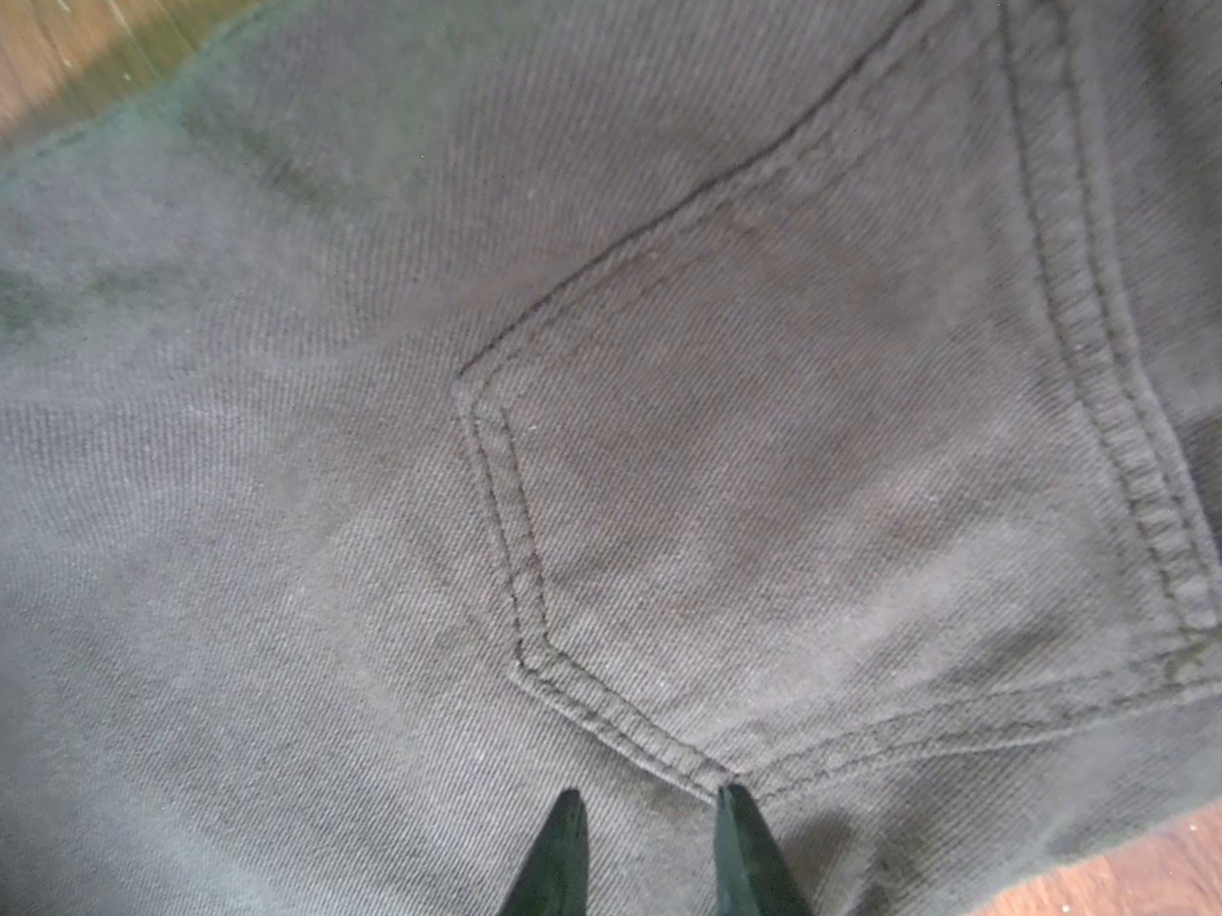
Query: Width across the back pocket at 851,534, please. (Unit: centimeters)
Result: 12.7 cm
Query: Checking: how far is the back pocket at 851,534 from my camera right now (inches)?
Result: 4.8 in
